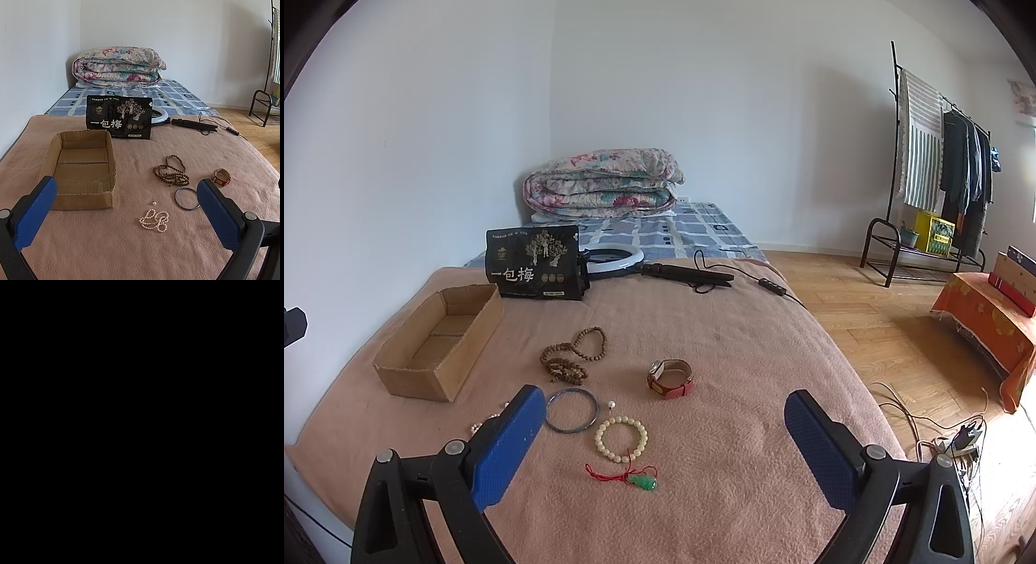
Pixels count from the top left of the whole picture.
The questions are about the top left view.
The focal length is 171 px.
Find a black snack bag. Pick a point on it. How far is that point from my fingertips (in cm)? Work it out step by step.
Where the fingertips would meet: pixel (124, 174), depth ~ 13.1 cm
Black snack bag: pixel (119, 121), depth ~ 60.2 cm
Ahead = object depth - fingertip depth = 60.2 - 13.1 = 47.1 cm
Right of the fingertips ~ -1.9 cm
Down from the fingertips ~ -6.7 cm
Total distance = sqrt(ahead**2 + right**2 + down**2) = sqrt(47.1**2 + (-1.9)**2 + (-6.7)**2) = 47.6 cm
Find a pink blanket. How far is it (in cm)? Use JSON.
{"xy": [96, 265], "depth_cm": 22.7}
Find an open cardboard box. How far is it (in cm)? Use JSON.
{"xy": [80, 168], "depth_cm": 45.4}
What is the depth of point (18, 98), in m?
0.587
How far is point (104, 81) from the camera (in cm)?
129.6
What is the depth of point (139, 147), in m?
0.570
